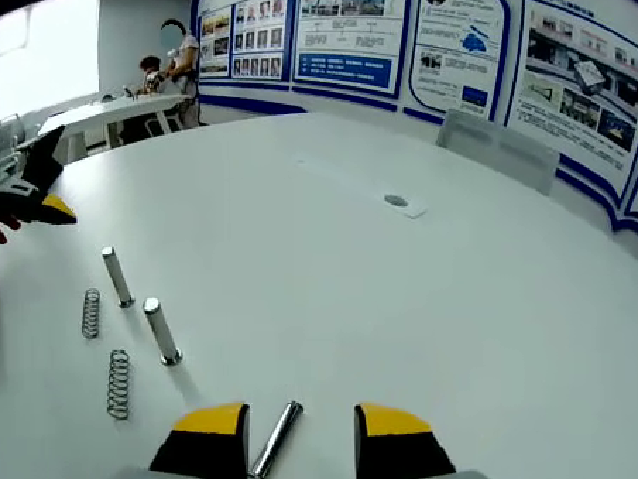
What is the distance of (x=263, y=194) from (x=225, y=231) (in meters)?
0.115

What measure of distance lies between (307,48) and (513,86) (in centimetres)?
188.7

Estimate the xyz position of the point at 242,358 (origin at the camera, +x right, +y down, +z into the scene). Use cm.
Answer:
(-5.6, 8.7, 20.1)

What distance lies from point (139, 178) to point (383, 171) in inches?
18.78

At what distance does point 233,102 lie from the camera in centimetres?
349.7

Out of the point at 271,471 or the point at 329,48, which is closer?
the point at 271,471

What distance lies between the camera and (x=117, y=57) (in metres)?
2.910

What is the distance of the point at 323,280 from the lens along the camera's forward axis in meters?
0.286

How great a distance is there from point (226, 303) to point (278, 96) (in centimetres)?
317.6

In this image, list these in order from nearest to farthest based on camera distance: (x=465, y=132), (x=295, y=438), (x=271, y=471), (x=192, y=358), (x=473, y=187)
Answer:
(x=271, y=471)
(x=295, y=438)
(x=192, y=358)
(x=473, y=187)
(x=465, y=132)

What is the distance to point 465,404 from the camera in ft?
0.591

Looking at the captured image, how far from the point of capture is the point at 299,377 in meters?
0.193

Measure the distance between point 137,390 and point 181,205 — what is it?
0.929 ft

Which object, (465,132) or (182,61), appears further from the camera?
(182,61)

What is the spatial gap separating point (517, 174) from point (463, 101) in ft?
4.331

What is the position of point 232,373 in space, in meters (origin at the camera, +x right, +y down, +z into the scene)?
(-0.061, 0.094, 0.188)

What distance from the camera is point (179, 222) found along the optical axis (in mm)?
351

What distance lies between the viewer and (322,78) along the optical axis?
8.208 ft

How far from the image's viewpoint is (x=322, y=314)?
24.8 cm

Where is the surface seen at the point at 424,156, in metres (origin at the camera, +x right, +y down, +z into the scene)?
(0.293, -0.236, 0.773)

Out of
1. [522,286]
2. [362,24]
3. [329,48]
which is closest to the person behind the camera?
[522,286]

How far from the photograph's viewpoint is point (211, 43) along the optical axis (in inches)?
132.03
